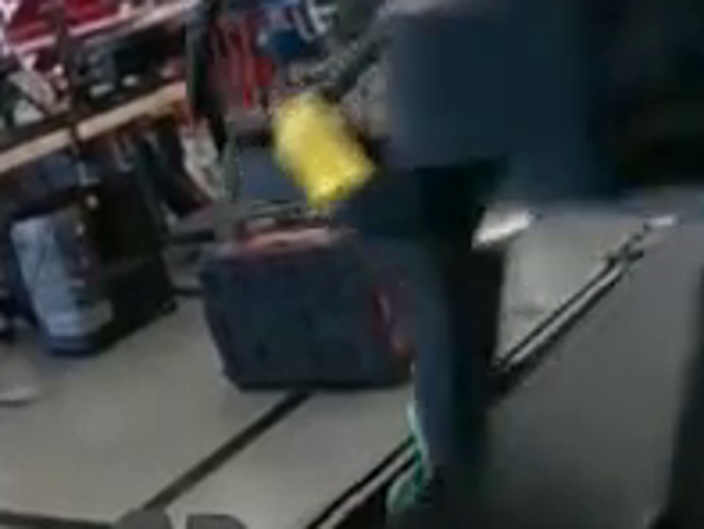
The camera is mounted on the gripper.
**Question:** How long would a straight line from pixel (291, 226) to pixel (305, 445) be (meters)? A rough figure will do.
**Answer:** Around 0.5 metres

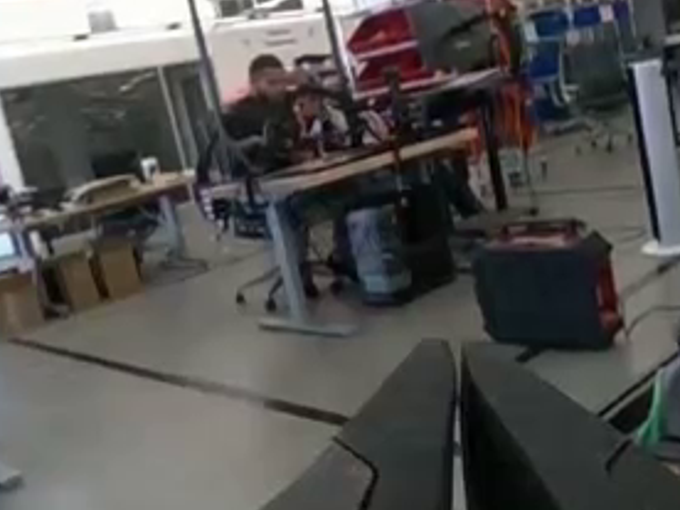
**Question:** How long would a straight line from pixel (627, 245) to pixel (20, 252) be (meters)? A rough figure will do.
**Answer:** Around 3.5 metres

